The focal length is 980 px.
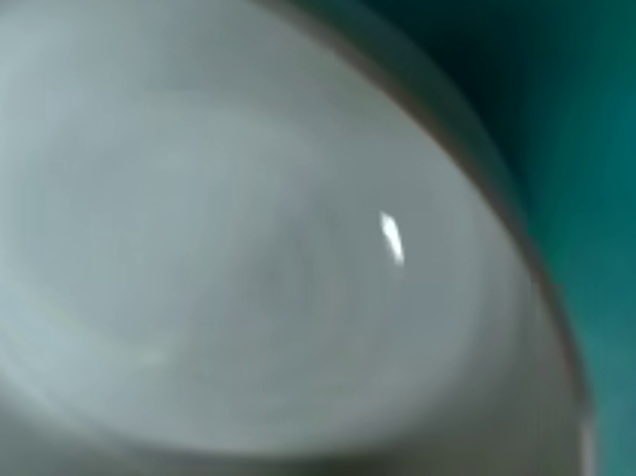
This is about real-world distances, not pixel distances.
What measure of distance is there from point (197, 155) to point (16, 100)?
0.087 feet

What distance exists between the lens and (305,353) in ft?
0.535

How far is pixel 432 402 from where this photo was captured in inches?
6.00

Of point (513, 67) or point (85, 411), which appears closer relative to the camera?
point (513, 67)

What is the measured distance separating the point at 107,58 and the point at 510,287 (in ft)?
0.222

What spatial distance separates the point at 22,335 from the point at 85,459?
0.88 inches

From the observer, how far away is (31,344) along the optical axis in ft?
0.560

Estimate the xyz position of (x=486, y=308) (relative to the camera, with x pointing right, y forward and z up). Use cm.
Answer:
(2.5, 14.4, -1.1)

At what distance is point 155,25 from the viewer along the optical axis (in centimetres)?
14.9

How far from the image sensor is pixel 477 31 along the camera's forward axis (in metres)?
0.144

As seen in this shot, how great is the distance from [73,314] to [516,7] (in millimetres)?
87

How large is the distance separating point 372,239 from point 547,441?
0.139ft

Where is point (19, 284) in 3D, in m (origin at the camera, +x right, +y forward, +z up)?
(-0.046, 0.169, -0.007)

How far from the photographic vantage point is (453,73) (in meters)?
0.147

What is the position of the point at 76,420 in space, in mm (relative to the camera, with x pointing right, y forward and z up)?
(-38, 173, -30)

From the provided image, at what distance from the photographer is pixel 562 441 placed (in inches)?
4.86

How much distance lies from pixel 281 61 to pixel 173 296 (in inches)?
1.74

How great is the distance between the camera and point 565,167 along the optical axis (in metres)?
0.147

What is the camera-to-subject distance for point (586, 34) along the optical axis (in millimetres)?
140
